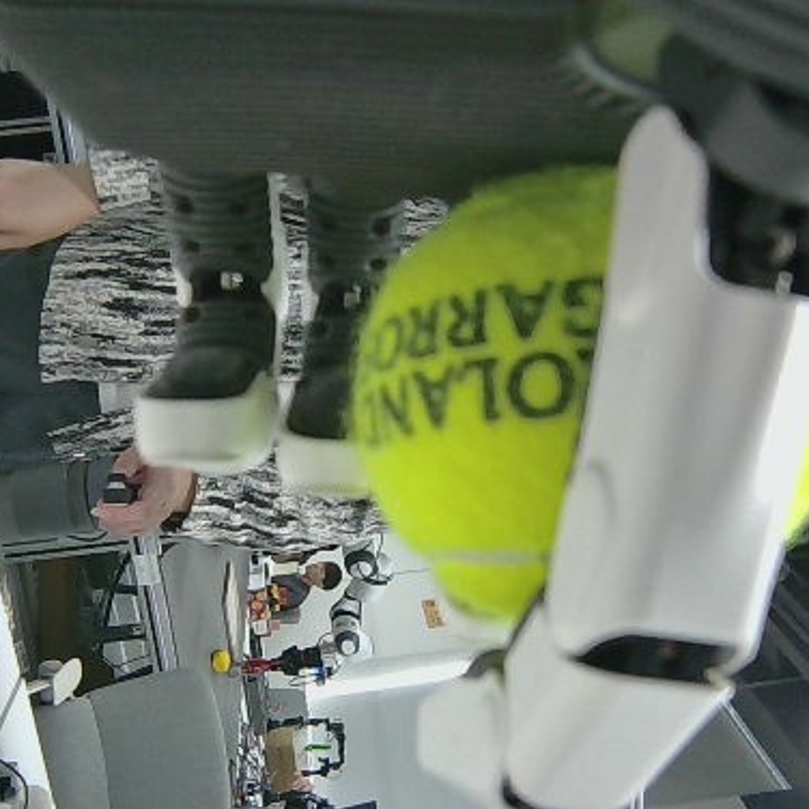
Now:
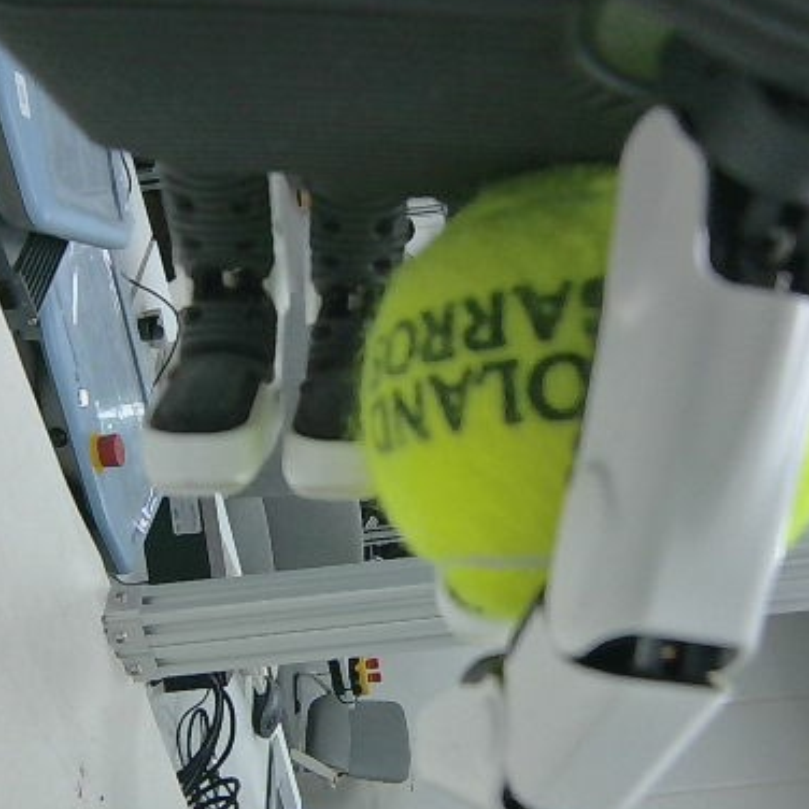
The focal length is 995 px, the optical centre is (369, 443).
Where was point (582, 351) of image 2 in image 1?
moved
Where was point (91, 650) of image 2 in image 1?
out of view
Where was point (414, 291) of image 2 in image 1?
moved
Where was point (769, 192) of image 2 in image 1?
on the gripper
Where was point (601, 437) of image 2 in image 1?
moved
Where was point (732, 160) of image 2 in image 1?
on the gripper
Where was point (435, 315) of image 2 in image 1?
moved
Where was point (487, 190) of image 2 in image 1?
on the gripper
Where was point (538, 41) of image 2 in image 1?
on the gripper
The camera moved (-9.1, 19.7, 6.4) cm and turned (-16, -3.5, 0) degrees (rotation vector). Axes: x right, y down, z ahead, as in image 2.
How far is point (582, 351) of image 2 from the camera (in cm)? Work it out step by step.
In image 1: it moved, so can't triangulate
Depth by eye ≈ 9.5 cm
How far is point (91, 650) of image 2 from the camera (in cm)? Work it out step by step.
In image 1: out of view, so can't triangulate
Depth by eye ≈ 63.9 cm
